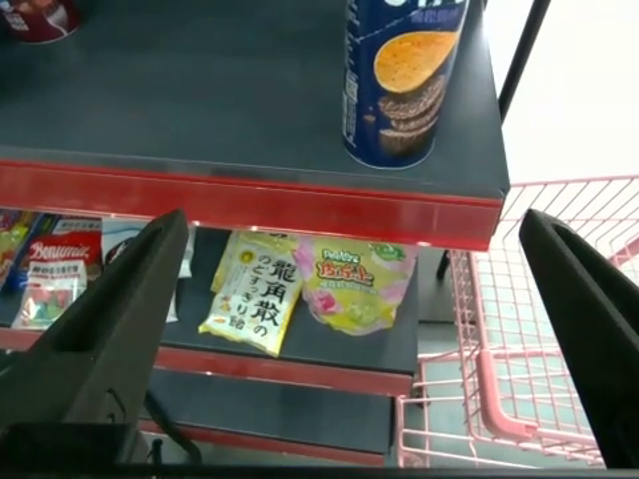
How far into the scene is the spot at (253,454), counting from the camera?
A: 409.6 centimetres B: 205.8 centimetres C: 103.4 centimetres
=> C
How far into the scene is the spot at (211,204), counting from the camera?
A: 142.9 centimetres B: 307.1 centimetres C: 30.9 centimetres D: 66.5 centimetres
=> C
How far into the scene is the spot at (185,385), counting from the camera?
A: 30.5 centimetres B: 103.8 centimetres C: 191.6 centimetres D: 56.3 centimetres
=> B
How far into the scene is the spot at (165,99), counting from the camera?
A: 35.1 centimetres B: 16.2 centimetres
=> A
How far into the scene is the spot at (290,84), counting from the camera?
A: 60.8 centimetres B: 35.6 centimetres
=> B
